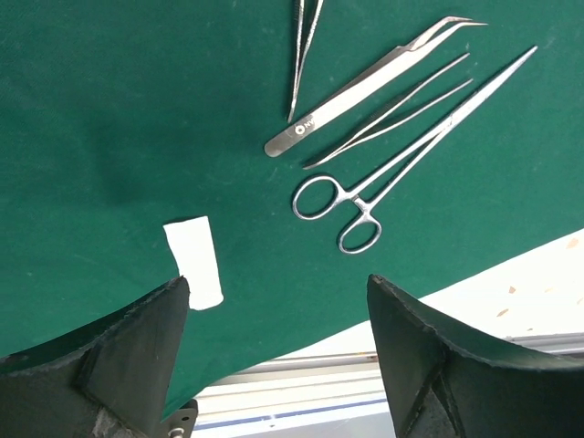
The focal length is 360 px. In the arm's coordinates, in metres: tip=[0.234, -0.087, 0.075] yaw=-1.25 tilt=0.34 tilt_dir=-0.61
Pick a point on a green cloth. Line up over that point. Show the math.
Green cloth: at (142, 107)
Where the gripper would land: (250, 201)
Gap right in the image ≈ -0.043 m
Gap up in the image ≈ 0.057 m
Image right, in the arm's axes = (cos(yaw), sin(yaw)) = (cos(-1.25), sin(-1.25)) = (0.315, -0.949)
Image up, in the arm's axes = (-sin(yaw), cos(yaw)) = (0.949, 0.315)
Move = gap right × image right + gap up × image up = -0.043 × (0.315, -0.949) + 0.057 × (0.949, 0.315) = (0.041, 0.059) m
Goal = tip + move = (0.234, -0.087) + (0.041, 0.059) = (0.275, -0.028) m
Distance to move = √(0.041² + 0.059²) = 0.072 m
Already lined up (within 0.02 m)? 0.072 ≥ 0.02, so no
